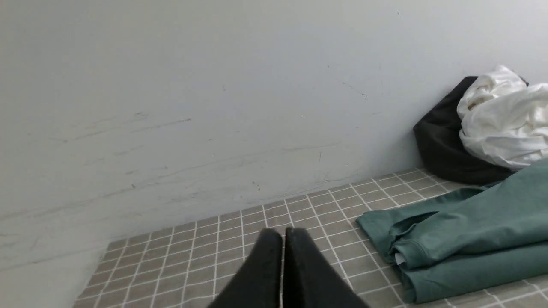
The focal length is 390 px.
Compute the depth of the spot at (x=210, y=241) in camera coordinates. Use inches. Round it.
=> ~29 inches.
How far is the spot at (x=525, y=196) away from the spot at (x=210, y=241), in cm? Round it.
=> ~52 centimeters.
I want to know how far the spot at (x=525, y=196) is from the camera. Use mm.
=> ~544 millimeters.
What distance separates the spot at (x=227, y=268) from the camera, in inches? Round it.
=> ~25 inches.
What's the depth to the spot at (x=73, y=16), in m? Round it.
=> ~0.66 meters.
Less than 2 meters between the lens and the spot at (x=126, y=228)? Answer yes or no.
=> Yes.
